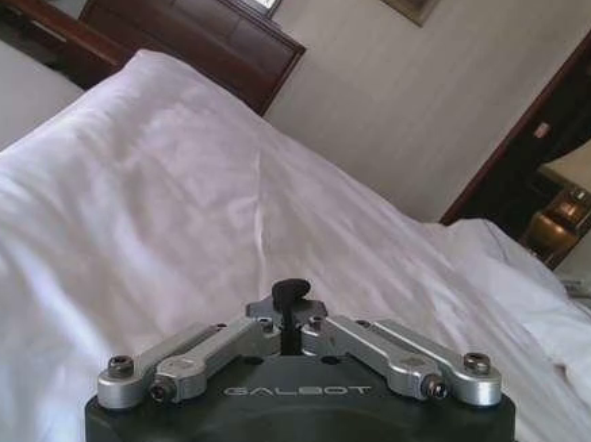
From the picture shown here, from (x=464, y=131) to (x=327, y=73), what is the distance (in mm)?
1045

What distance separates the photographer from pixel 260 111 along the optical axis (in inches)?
121.48

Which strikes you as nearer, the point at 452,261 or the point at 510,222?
the point at 452,261

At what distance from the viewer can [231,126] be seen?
1.181 meters

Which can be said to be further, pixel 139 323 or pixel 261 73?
pixel 261 73

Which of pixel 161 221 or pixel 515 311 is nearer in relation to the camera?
pixel 161 221

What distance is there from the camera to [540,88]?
369.6cm

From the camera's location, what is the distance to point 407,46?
11.443 ft

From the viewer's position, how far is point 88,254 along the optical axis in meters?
0.453

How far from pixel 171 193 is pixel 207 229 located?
0.082 meters

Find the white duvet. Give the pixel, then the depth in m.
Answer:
(156,195), 0.638 m

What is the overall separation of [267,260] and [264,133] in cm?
79.4

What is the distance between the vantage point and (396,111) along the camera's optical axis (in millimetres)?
3638

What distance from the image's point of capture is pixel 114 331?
38.4cm

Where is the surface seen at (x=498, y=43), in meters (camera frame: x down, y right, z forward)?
(-1.170, 1.333, 3.552)

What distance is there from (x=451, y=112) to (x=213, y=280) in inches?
135.88

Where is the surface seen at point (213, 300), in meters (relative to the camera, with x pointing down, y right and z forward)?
(0.074, -0.077, 0.500)

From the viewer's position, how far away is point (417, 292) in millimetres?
968
